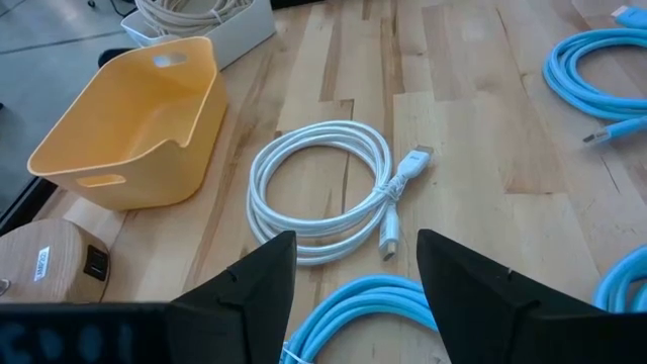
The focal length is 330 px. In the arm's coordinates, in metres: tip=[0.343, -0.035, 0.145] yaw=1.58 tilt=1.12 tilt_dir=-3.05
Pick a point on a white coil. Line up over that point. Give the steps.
White coil: pixel (324, 187)
Spot straight below the gripper: (380, 362)
Error right in the image ≈ -0.035 m
Error up in the image ≈ 0.148 m
Image right, in the arm's axes = (cos(yaw), sin(yaw)) = (cos(1.58), sin(1.58)) = (-0.009, 1.000)
Image up, in the arm's axes = (-sin(yaw), cos(yaw)) = (-1.000, -0.009)
Move = error right * image right + error up * image up = -0.035 * (-0.009, 1.000) + 0.148 * (-1.000, -0.009) = (-0.148, -0.036) m
Goal = tip + move = (0.343, -0.035) + (-0.148, -0.036) = (0.195, -0.071) m
Length of the move = sqrt((-0.148)^2 + (-0.036)^2) = 0.152 m
Already lined up (within 0.02 m)? 0.152 >= 0.02, so no
